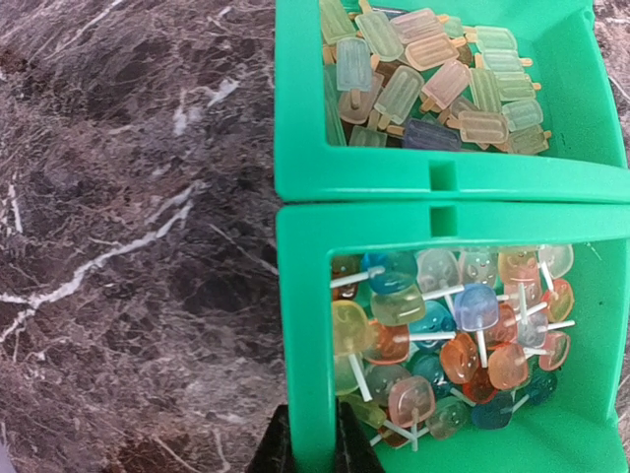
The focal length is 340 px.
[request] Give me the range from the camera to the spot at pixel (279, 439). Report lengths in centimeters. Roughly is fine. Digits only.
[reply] 7
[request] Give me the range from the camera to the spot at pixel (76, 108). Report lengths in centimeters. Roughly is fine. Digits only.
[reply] 18
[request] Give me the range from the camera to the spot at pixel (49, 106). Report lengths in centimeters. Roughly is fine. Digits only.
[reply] 18
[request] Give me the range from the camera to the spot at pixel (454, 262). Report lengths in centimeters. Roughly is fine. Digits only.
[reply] 14
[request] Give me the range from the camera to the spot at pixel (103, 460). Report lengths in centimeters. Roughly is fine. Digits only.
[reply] 18
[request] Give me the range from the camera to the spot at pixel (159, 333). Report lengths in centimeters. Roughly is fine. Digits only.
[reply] 17
